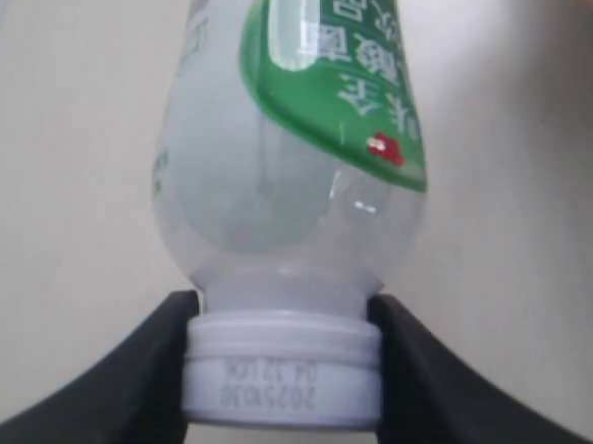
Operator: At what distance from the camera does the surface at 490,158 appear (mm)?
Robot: Approximately 207 mm.
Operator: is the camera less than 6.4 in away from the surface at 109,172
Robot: No.
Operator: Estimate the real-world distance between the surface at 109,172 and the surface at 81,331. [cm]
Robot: Approximately 8 cm.
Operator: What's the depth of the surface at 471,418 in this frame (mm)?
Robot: Approximately 74 mm.
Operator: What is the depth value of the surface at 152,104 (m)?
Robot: Approximately 0.28 m.
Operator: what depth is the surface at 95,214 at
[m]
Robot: Approximately 0.26 m.
